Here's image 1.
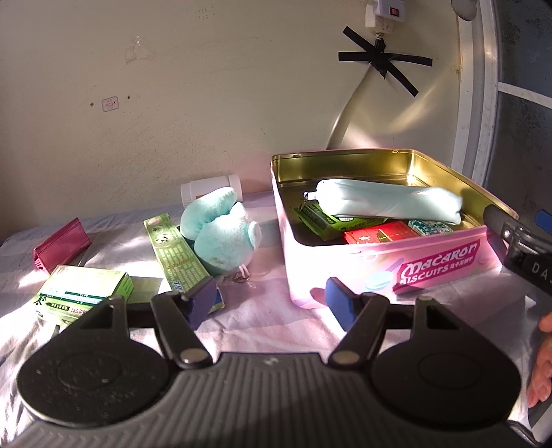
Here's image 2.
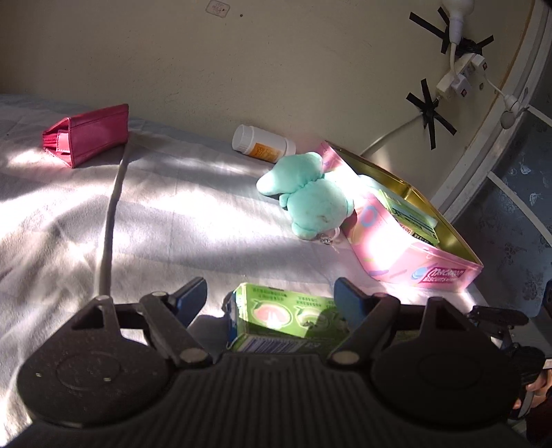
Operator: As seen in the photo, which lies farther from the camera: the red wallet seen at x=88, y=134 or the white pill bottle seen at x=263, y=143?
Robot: It's the white pill bottle.
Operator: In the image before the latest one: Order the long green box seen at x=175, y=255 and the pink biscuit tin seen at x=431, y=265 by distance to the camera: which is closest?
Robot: The pink biscuit tin is in front.
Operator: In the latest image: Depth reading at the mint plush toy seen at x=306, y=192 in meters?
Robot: Roughly 0.286 m.
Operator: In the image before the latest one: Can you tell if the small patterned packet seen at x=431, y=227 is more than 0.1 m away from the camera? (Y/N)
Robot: Y
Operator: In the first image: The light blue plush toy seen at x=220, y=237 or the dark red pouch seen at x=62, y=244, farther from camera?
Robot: The dark red pouch sits farther back.
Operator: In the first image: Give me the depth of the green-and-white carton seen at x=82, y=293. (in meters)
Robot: Somewhere near 0.217 m.
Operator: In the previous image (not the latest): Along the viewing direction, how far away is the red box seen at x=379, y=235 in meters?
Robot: I'd estimate 0.281 m.
